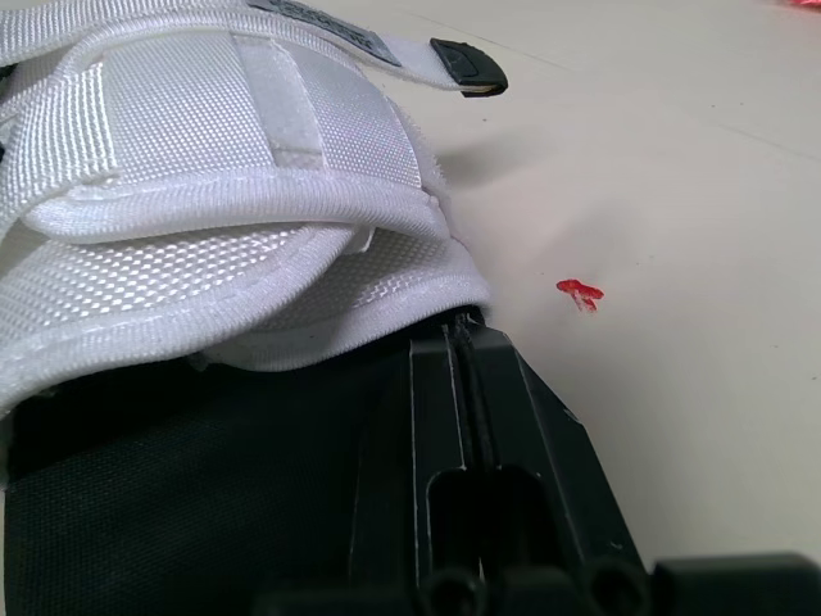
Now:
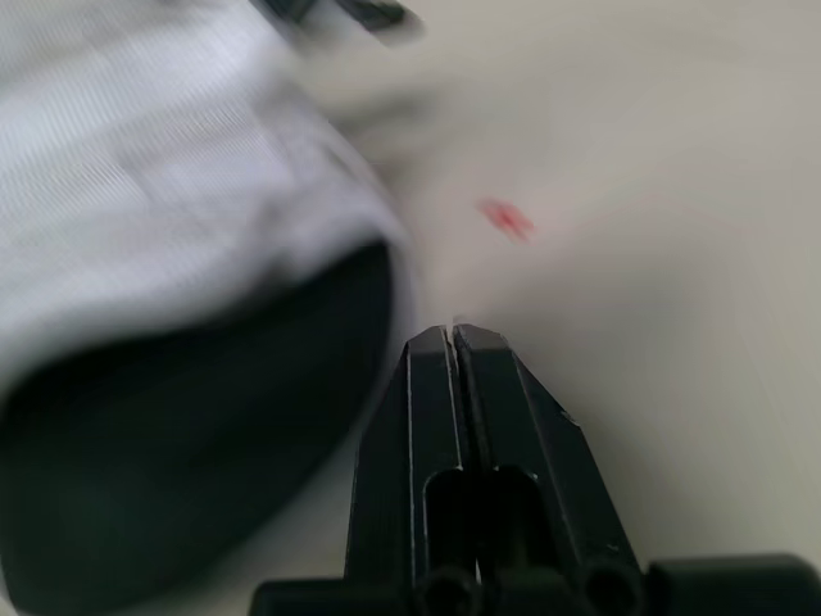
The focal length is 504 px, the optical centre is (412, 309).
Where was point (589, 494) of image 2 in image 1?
on the gripper
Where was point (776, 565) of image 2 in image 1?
on the gripper
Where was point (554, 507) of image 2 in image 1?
on the gripper
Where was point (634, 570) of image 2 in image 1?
on the gripper
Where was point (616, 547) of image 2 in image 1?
on the gripper
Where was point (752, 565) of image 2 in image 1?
on the gripper
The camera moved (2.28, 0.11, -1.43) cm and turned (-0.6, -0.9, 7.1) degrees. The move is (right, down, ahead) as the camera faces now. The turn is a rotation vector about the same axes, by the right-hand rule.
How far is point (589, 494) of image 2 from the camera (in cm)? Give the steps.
Match in image 1: it moves with the camera, so can't triangulate
Depth by eye ≈ 6.0 cm
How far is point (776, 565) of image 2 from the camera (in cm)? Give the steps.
Match in image 1: it moves with the camera, so can't triangulate
Depth by eye ≈ 4.7 cm
